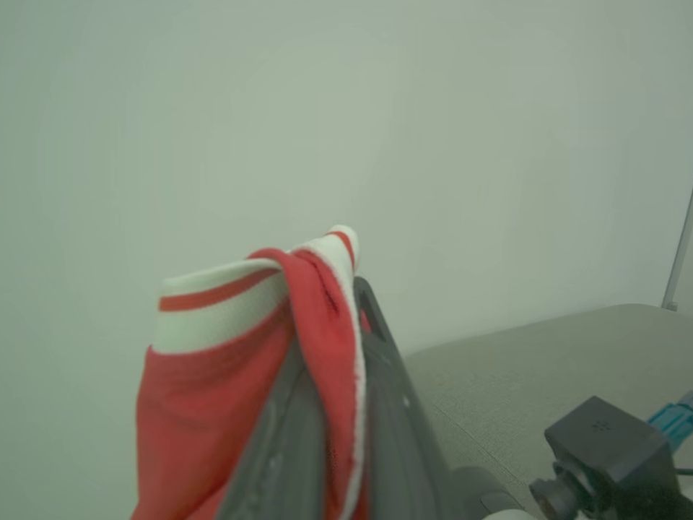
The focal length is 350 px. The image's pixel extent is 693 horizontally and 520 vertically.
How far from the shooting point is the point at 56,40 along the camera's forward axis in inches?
15.74

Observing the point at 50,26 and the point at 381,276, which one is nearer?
the point at 50,26

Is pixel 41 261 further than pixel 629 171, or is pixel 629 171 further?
pixel 629 171

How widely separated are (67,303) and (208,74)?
38.0cm

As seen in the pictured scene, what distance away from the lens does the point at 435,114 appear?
0.686 m

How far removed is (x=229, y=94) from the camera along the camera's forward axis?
511 millimetres

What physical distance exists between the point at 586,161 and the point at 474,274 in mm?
451

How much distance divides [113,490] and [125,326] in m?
0.321

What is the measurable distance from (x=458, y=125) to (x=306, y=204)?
0.353 meters

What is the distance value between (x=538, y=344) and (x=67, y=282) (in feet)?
3.158

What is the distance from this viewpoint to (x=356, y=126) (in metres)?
0.619

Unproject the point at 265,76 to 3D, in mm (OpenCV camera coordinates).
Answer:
(-120, -271, 526)

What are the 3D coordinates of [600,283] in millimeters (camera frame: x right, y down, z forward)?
(823, 76, 1139)

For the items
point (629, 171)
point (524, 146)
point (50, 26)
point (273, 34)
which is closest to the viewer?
point (50, 26)

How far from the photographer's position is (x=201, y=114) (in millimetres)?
499

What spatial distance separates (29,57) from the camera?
39.2 centimetres

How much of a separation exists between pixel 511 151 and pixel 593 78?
30.2 centimetres

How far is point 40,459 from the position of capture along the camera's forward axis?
0.507m

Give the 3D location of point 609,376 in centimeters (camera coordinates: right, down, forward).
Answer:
(54.7, 24.2, 71.7)

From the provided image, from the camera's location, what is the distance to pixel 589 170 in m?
0.972

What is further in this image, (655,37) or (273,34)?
(655,37)

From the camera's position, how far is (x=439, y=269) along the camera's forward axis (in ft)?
2.691

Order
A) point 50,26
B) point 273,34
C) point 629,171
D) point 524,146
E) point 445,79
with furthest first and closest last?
point 629,171, point 524,146, point 445,79, point 273,34, point 50,26
